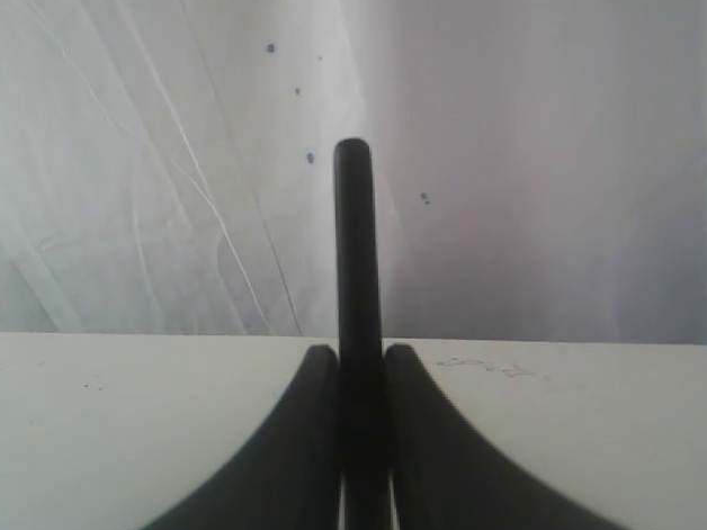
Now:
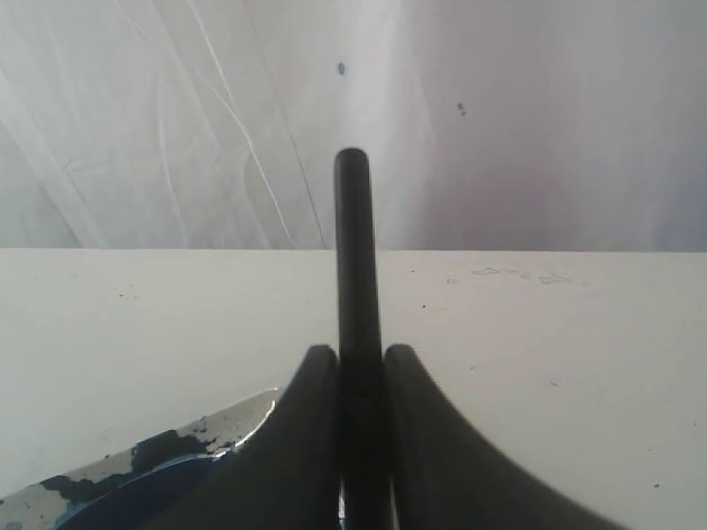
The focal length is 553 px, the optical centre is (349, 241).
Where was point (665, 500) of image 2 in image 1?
out of view
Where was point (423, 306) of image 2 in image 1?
hidden
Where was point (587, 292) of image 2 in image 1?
[550, 386]
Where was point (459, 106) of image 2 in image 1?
[423, 195]
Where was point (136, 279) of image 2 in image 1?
[103, 366]
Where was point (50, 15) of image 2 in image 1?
[27, 103]
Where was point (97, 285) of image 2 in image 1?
[62, 372]
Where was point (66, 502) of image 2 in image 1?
out of view
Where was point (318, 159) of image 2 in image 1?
[289, 241]
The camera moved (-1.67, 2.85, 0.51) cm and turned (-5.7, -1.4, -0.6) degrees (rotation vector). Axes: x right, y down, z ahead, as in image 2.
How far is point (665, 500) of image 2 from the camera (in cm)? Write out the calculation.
Same point in image 1: out of view, so can't triangulate
Depth ≈ 26.3 cm
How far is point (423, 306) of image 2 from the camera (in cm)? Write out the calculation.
Same point in image 1: hidden, so can't triangulate
Depth ≈ 42.4 cm
